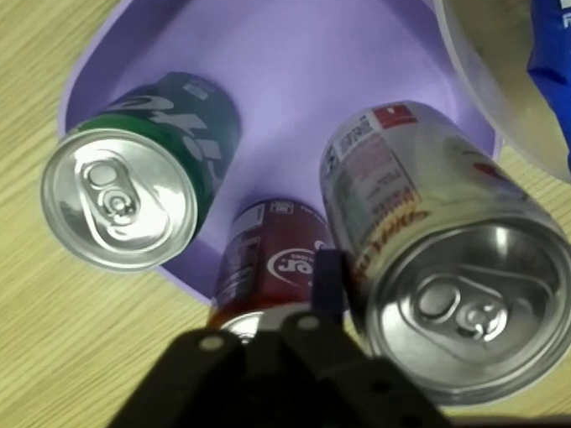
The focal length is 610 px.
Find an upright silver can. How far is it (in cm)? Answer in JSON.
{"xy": [442, 247], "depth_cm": 13.7}
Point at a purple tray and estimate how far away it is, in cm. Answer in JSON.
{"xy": [301, 28], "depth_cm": 29.3}
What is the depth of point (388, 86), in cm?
30.8
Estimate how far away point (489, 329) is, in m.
0.145
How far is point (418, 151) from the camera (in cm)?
16.5
